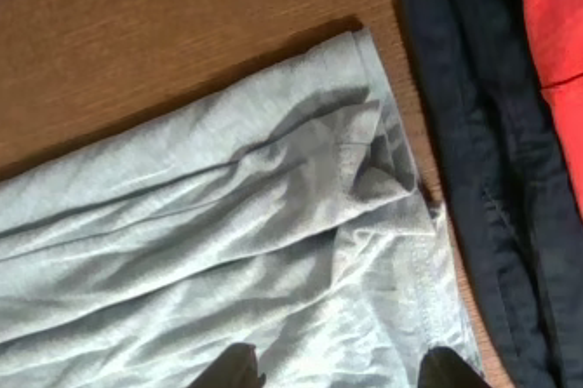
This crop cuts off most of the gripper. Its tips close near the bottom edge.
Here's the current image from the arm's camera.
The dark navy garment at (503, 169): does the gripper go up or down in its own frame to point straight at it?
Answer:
down
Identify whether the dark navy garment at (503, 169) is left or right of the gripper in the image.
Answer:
right
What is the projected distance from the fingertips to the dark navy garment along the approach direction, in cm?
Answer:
16.3
